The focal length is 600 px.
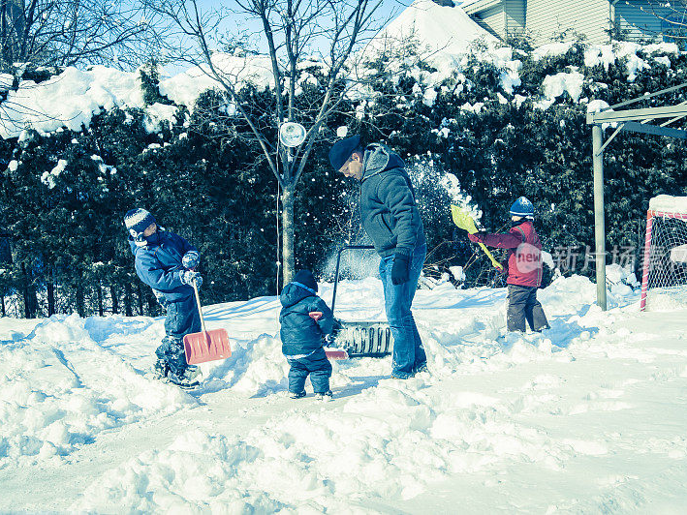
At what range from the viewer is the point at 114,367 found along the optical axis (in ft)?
16.0

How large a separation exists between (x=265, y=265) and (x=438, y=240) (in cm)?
284

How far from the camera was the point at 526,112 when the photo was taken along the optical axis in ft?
31.7

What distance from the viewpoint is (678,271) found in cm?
941

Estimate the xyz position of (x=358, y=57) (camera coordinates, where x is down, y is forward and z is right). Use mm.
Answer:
(-2593, 7723, 188)

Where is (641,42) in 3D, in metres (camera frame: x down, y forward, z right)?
(-4.05, 11.21, 5.61)

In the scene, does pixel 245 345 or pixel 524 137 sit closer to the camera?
pixel 245 345

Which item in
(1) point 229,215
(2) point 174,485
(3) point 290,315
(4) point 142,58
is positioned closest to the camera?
(2) point 174,485

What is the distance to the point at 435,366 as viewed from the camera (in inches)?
176

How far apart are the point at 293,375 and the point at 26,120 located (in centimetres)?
573

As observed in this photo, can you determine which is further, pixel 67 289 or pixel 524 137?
pixel 524 137

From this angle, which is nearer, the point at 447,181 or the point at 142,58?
the point at 447,181

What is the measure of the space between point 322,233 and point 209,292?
74.9 inches

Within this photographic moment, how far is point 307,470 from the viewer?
100.0 inches

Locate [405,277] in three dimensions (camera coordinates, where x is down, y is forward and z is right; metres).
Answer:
(0.13, 4.04, 0.42)

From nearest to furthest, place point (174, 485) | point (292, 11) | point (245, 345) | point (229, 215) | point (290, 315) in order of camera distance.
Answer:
point (174, 485) < point (290, 315) < point (245, 345) < point (292, 11) < point (229, 215)

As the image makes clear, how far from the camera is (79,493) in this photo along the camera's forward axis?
256 centimetres

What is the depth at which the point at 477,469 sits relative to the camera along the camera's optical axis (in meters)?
2.41

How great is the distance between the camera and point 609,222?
9902 mm

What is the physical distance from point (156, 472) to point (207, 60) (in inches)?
231

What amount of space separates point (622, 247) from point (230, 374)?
774cm

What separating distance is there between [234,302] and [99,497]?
590 cm

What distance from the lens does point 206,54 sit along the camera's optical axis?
23.6ft
